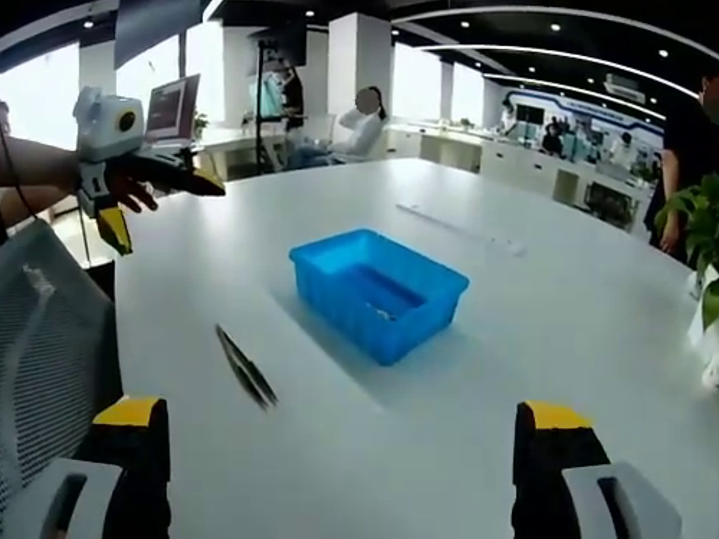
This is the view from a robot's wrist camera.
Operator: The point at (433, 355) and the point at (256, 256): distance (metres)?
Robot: 0.29 meters
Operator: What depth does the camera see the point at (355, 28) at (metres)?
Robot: 3.19 meters
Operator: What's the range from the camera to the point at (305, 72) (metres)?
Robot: 3.56 meters
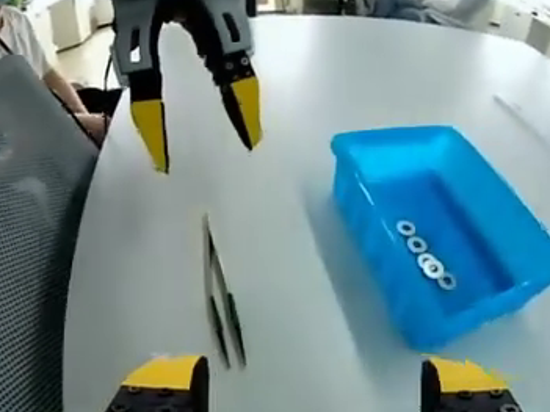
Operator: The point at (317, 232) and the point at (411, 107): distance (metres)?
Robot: 0.25 meters
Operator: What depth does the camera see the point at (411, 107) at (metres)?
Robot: 0.39 meters
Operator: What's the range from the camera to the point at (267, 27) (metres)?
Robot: 0.65 meters
